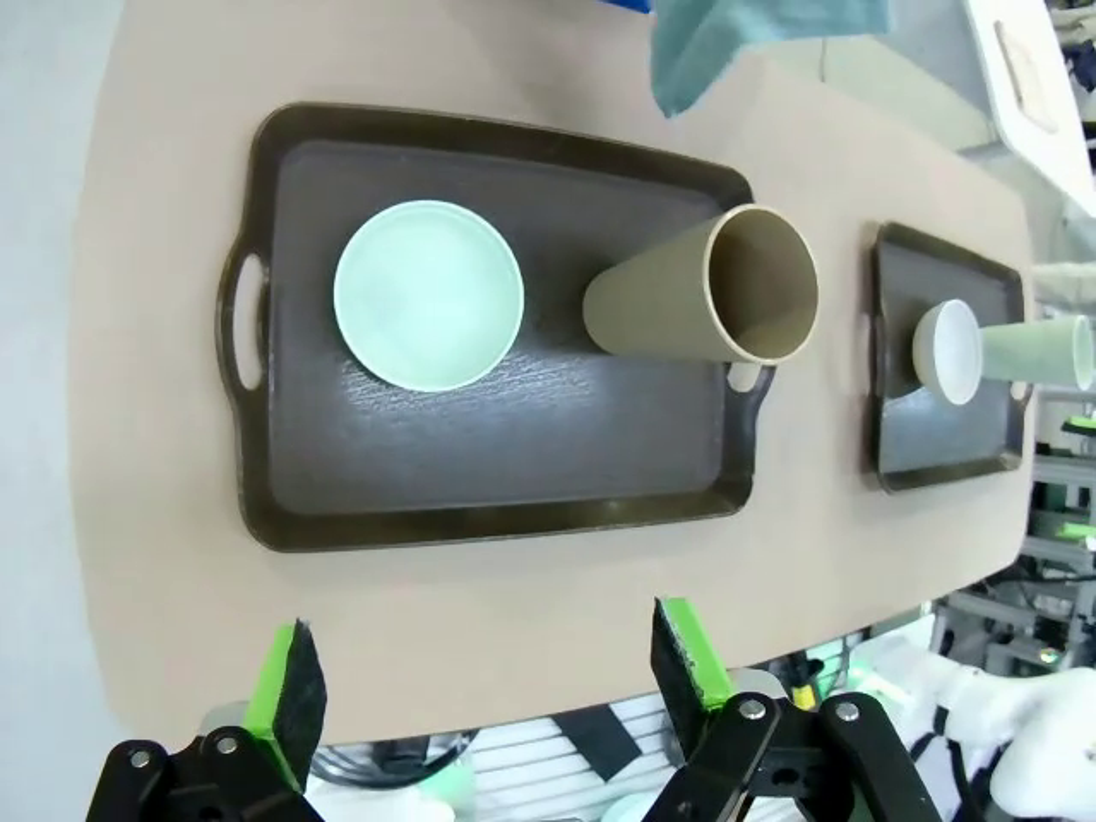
Input: How wide is the mint green bowl from the gripper's point of view?
[A] 6.0 cm [B] 11.6 cm [C] 22.2 cm [D] 42.6 cm
Output: [B] 11.6 cm
Input: Let me know the depth of the dark tray at pixel <576, 437>.
[A] 45.8 cm [B] 12.0 cm [C] 29.3 cm [D] 18.7 cm
Output: [A] 45.8 cm
Input: Which sits further from the lens, the mint green bowl or the cup at pixel <709, 303>?
[A] the mint green bowl [B] the cup
Output: [A] the mint green bowl
